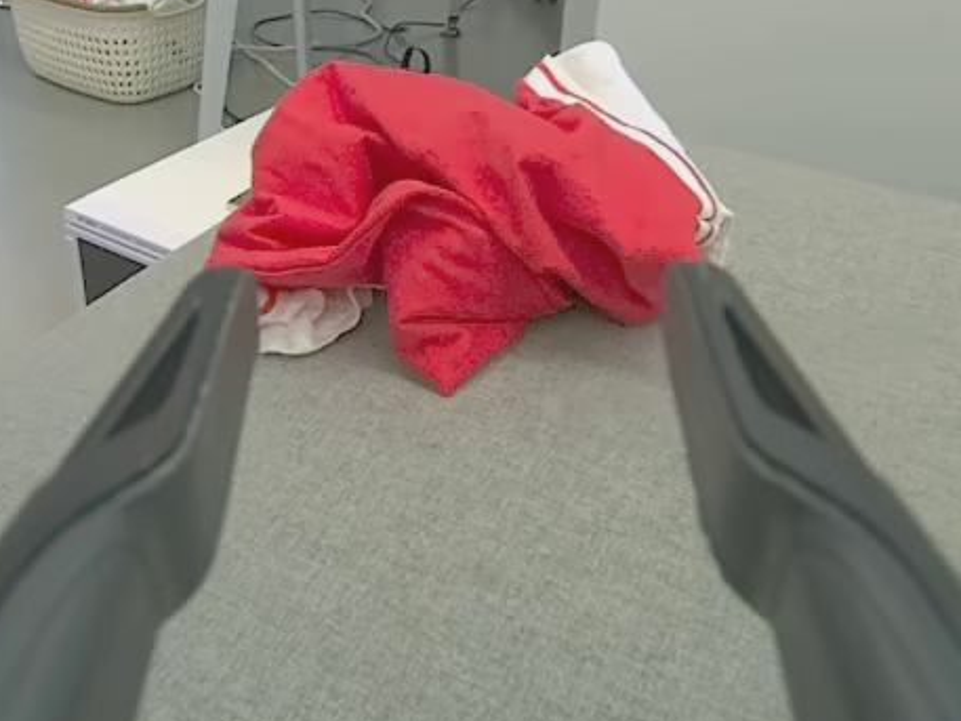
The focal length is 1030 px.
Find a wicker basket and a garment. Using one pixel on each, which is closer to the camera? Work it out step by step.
Wicker basket: pixel (110, 30), depth ≈ 142.4 cm
Garment: pixel (465, 211), depth ≈ 34.5 cm
Compare the depths: 34.5 < 142.4
Answer: garment
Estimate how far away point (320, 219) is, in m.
0.382
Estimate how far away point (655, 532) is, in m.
0.298
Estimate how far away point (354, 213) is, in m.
0.384
